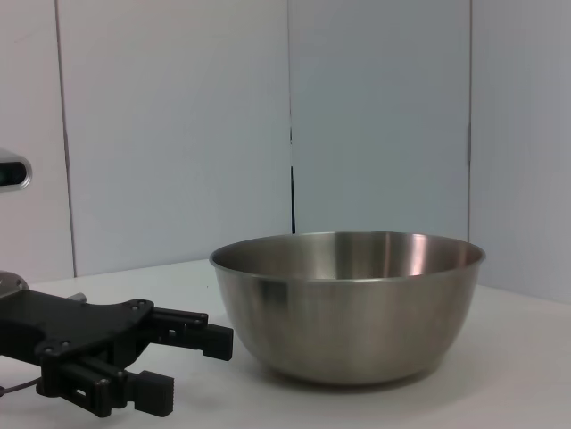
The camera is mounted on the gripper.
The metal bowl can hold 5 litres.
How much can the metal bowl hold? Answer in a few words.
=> 5 litres
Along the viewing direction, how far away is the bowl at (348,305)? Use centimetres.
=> 34.8 centimetres
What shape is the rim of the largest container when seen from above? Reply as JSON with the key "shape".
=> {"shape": "round"}
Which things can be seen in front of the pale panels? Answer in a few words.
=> A metal bowl and a black gripper
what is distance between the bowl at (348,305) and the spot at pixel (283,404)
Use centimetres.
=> 8.5 centimetres
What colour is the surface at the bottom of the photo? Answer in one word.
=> White
